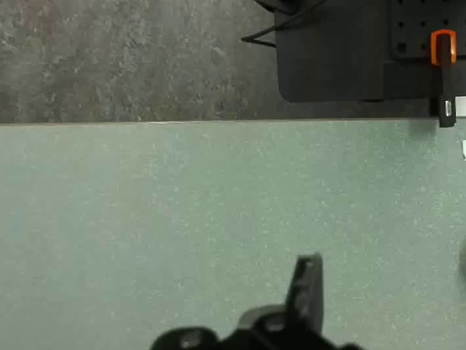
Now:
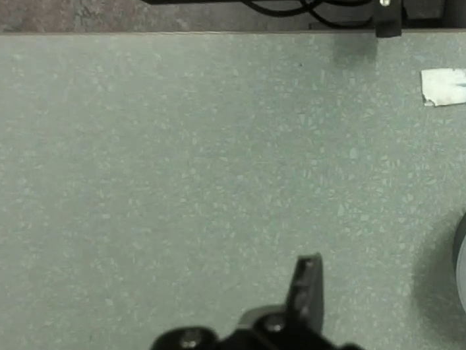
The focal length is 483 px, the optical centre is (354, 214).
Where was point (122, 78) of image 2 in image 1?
[276, 147]
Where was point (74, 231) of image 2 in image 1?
[244, 242]
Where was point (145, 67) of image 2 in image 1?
[291, 141]
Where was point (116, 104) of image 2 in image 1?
[272, 163]
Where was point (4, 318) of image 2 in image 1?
[196, 299]
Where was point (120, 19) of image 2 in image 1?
[163, 48]
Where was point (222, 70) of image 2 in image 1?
[340, 142]
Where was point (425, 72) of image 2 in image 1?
[464, 141]
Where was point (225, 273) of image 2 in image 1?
[343, 263]
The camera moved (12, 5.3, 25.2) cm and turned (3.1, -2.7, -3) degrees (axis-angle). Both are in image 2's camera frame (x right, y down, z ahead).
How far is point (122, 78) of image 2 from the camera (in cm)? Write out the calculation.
In image 1: (276, 147)
Lens distortion: small
With the camera's turn undone = (276, 147) rotated by (-3.1, 2.7, 3) degrees = (302, 170)
Disparity in x = 302 - 122 = 180 px
Pixels from centre = 302 - 354 = -52 px
Depth = (focal length * move right - pixels from centre * move ahead) / disparity = (483 * 12 - (-52) * 25.2) / 180 = (5796 - (-1310.4)) / 180 = 7106.4 / 180 = 39.5 cm
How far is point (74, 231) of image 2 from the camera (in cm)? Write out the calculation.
In image 1: (244, 242)
Lens distortion: small
With the camera's turn undone = (244, 242) rotated by (-3.1, 2.7, 3) degrees = (265, 263)
Disparity in x = 265 - 74 = 191 px
Pixels from centre = 265 - 354 = -89 px
Depth = (focal length * move right - pixels from centre * move ahead) / disparity = (483 * 12 - (-89) * 25.2) / 191 = (5796 - (-2242.8)) / 191 = 8038.8 / 191 = 42.1 cm
